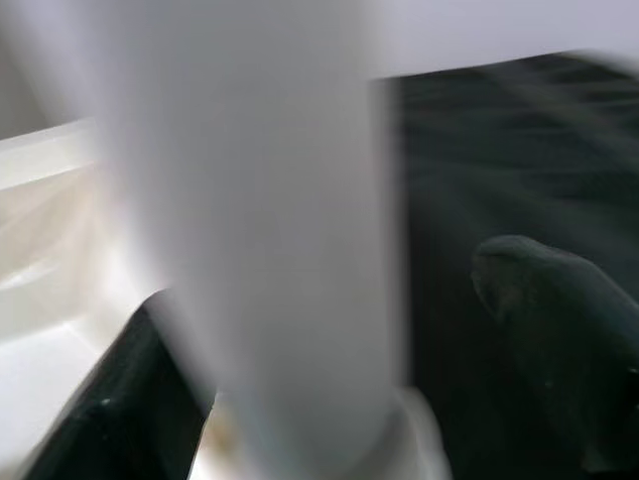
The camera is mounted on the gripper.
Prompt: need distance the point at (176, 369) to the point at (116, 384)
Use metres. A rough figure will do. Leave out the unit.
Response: 0.01

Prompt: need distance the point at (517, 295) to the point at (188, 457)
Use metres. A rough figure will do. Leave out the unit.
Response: 0.07

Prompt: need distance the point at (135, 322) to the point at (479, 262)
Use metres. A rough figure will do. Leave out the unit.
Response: 0.08

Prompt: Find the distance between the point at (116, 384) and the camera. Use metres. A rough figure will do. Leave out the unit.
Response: 0.06

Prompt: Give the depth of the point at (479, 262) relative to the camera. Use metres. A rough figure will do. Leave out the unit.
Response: 0.10

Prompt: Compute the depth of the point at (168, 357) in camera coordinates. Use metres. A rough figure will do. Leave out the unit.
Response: 0.07

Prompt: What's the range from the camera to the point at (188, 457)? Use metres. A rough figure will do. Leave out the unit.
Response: 0.07

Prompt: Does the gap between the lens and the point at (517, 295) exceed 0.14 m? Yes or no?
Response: no

